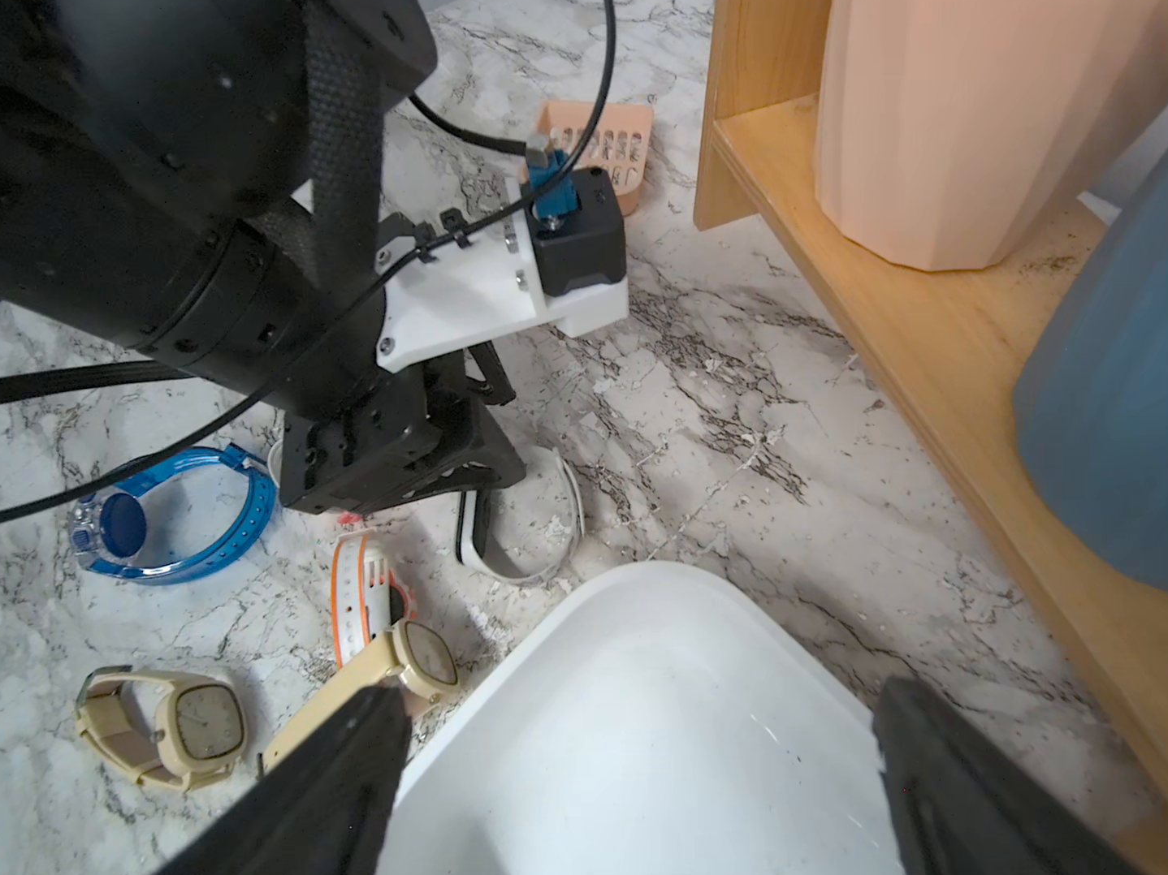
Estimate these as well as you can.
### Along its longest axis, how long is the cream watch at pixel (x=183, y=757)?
Roughly 2.7 inches

